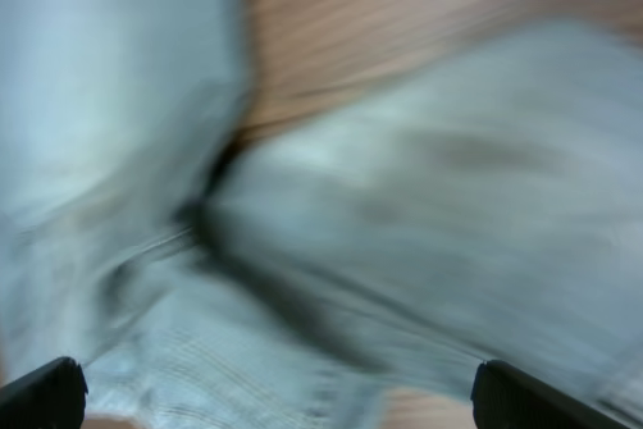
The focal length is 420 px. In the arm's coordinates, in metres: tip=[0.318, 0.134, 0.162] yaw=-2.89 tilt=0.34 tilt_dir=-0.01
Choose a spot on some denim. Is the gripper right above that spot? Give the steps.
Denim: at (463, 211)
Spot straight below the gripper: (374, 197)
Error right in the picture ≈ 0.050 m
Error up in the picture ≈ -0.003 m
Picture right, in the arm's axes = (cos(yaw), sin(yaw)) = (cos(-2.89), sin(-2.89)) = (-0.969, -0.249)
Picture up, in the arm's axes = (-sin(yaw), cos(yaw)) = (0.249, -0.969)
Move = error right × picture right + error up × picture up = 0.050 × (-0.969, -0.249) + (-0.003) × (0.249, -0.969) = (-0.049, -0.010) m
Target = tip + move = (0.318, 0.134) + (-0.049, -0.010) = (0.269, 0.124) m
Distance to move = √((-0.049)² + (-0.010)²) = 0.050 m
Lined up (within 0.02 m)? 0.050 ≥ 0.02, so no
